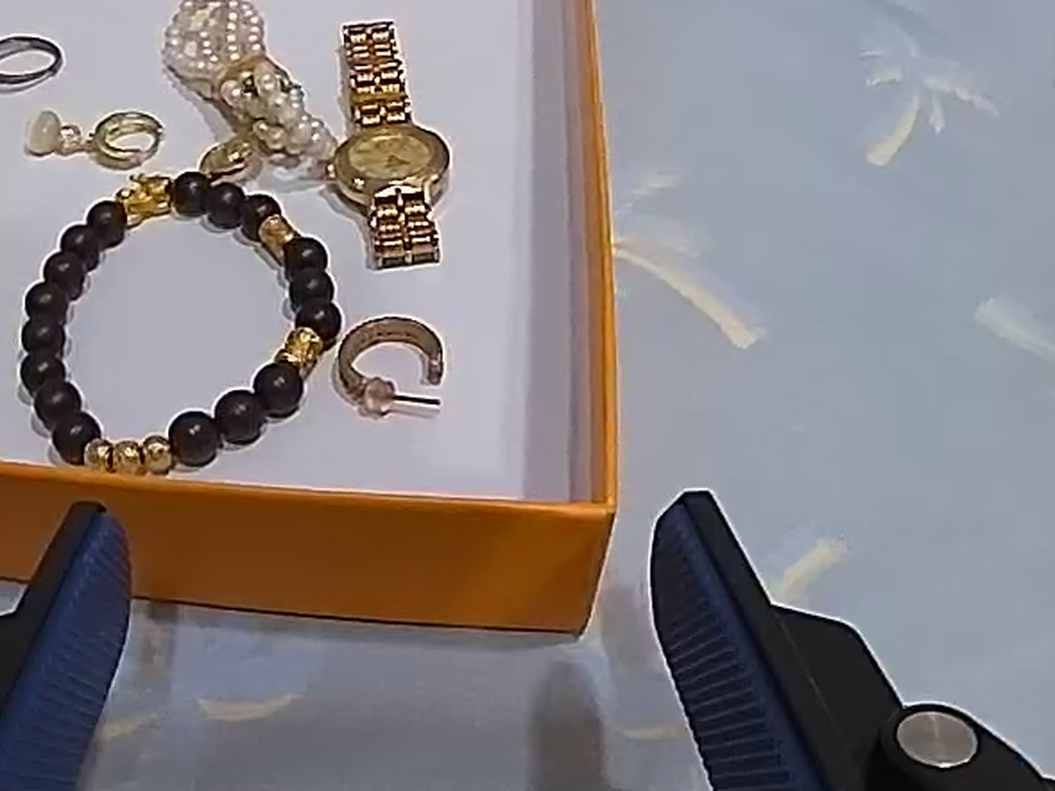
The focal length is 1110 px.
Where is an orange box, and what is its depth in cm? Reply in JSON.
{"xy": [468, 514], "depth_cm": 12.9}
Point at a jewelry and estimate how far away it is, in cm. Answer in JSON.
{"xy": [188, 441], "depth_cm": 17.0}
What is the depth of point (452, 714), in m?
0.137
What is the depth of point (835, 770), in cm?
7.2
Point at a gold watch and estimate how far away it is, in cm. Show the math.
Location: (387, 167)
Edges: (337, 145), (446, 145)
Span in the image = 446 − 337 = 109 px
Physical span ≈ 2.2 cm
Depth = focal length × physical span ÷ span in the image = 1110 × 2.2 ÷ 109 = 22.4 cm
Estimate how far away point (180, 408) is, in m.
0.181
